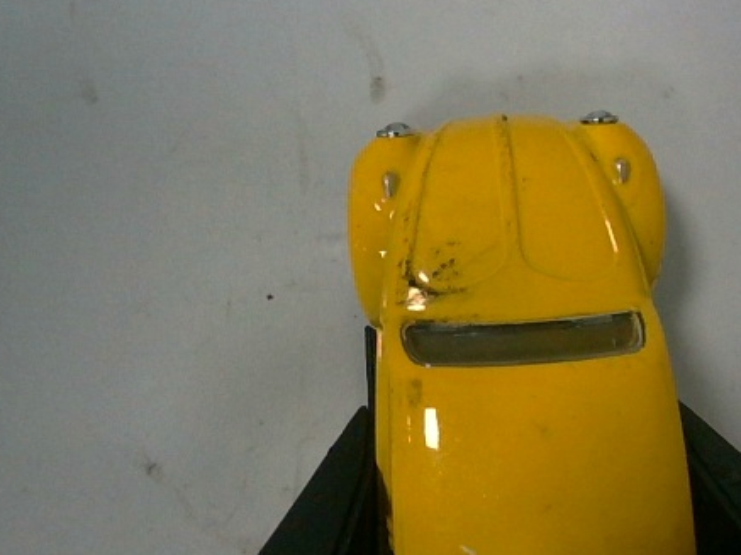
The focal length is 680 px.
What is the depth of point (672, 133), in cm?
13.4
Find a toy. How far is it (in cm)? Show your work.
Pixel: (509, 233)
Edge pixels: (375, 403), (673, 385)
Size in pixels = sqrt((673 - 375)^2 + (403 - 385)^2) = 299 px
Physical size ≈ 3.7 cm
Depth = focal length * physical size / size in pixels = 680 * 3.7 / 299 = 8.4 cm
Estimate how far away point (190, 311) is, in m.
0.121
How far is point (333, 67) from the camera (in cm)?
13.5
